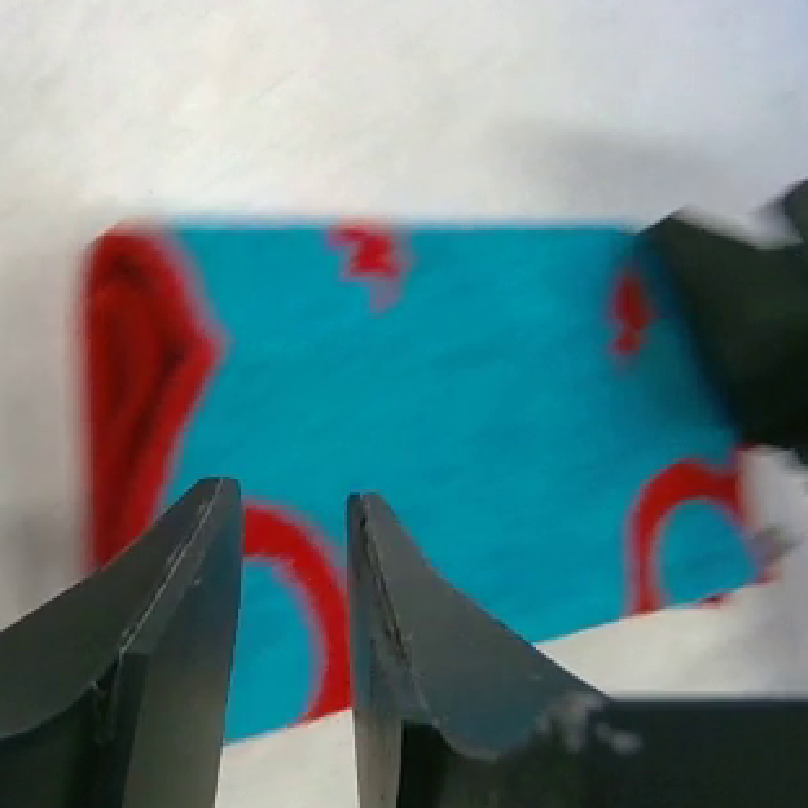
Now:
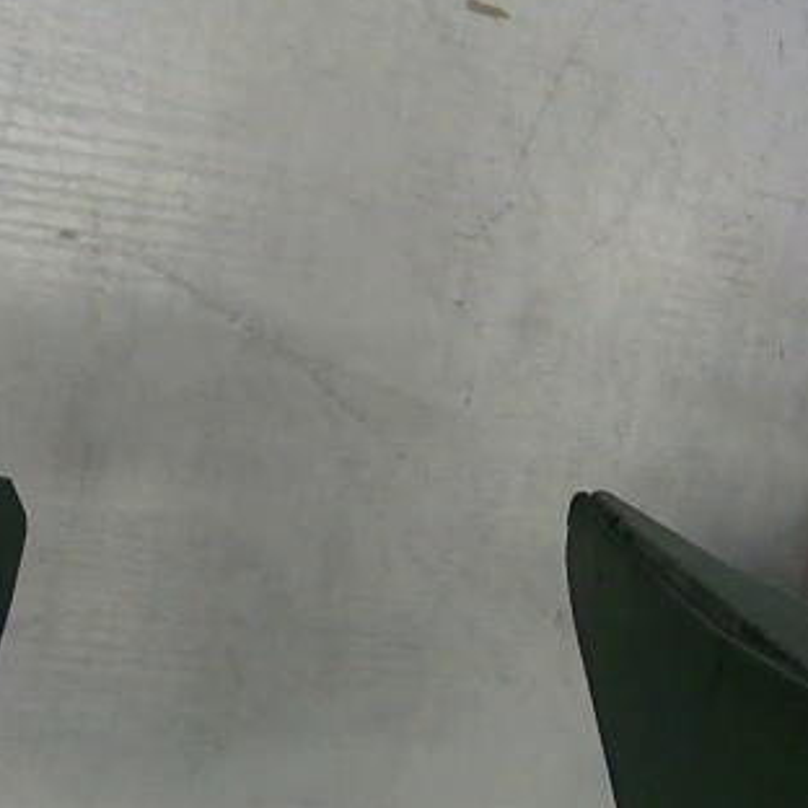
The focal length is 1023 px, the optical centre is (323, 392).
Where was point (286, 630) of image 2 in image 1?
out of view
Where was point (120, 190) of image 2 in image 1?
out of view
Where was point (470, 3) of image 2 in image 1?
out of view
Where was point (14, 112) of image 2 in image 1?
out of view
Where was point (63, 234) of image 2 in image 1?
out of view
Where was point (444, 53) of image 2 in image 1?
out of view
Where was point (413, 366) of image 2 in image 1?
out of view
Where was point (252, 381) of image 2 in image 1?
out of view
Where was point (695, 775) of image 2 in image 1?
on the gripper
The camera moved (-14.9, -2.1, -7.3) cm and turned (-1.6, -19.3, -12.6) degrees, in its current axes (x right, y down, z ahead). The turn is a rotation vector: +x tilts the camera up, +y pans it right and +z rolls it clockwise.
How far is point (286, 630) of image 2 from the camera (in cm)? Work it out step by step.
Same point in image 1: out of view, so can't triangulate
Depth by eye ≈ 26.9 cm
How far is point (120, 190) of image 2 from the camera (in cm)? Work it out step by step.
Same point in image 1: out of view, so can't triangulate
Depth by eye ≈ 24.3 cm
